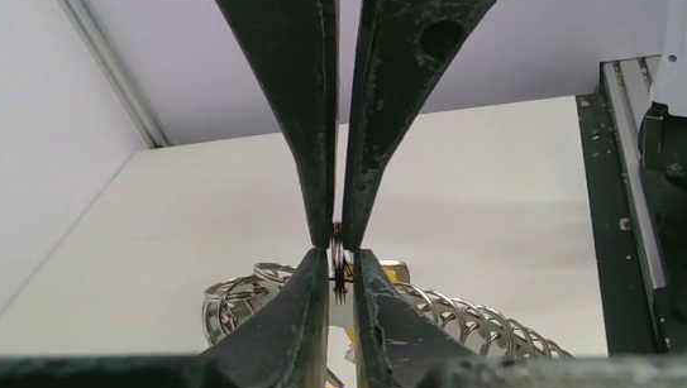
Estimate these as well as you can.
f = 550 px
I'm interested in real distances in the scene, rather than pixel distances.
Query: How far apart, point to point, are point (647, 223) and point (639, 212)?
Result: 1.6 cm
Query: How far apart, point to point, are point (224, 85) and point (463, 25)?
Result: 82.7 cm
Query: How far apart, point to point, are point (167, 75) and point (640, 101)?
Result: 68.8 cm
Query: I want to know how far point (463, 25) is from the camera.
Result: 9.0 cm
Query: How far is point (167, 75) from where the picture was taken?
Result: 88.8 cm
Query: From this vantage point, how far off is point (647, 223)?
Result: 48.4 cm
